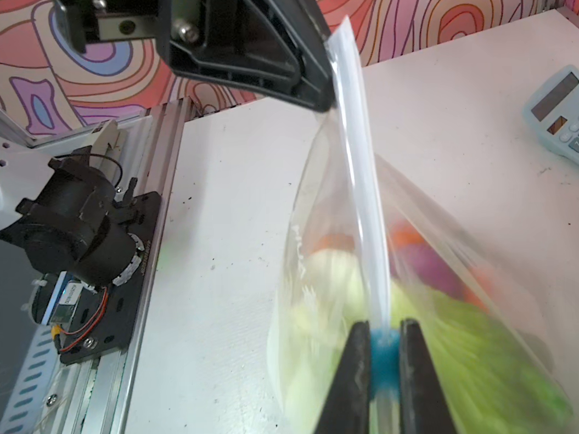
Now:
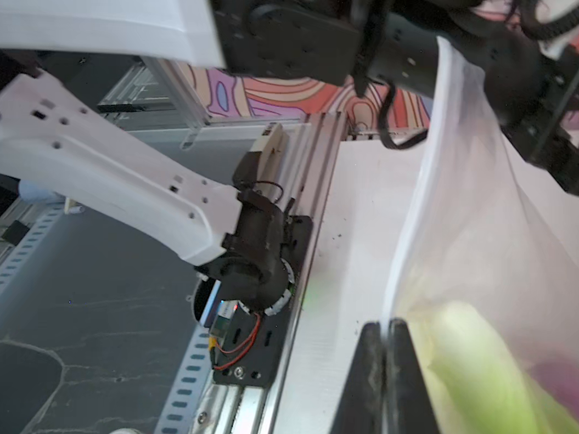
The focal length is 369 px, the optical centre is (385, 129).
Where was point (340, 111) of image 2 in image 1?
[182, 97]
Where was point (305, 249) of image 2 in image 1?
[155, 221]
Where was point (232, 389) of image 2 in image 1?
[86, 364]
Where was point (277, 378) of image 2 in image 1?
[135, 336]
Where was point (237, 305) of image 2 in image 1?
[81, 288]
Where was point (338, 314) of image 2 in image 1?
[192, 264]
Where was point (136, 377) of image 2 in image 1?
out of view
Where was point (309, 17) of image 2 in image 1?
moved
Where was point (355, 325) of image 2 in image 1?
[210, 262]
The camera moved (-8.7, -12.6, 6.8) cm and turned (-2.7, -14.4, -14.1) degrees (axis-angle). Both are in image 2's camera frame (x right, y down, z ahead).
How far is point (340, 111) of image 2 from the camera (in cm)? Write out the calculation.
Match in image 1: (182, 97)
Lens distortion: small
Corrected for the turn = (182, 97) rotated by (2.7, 14.4, 14.1) degrees = (303, 50)
Parallax in y = 50 - 111 = -61 px
Pixels from centre = 50 - 129 = -79 px
Depth = (focal length · move down - pixels from centre · move ahead) / parallax = (369 · (-12.6) - (-79) · 6.8) / (-61) = (-4649.4 - (-537.2)) / (-61) = -4112.2 / (-61) = 67.4 cm
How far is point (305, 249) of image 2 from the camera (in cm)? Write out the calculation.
Match in image 1: (155, 221)
Lens distortion: small, but non-square pixels can throw off triangulation
Estimated depth ≈ 50.2 cm
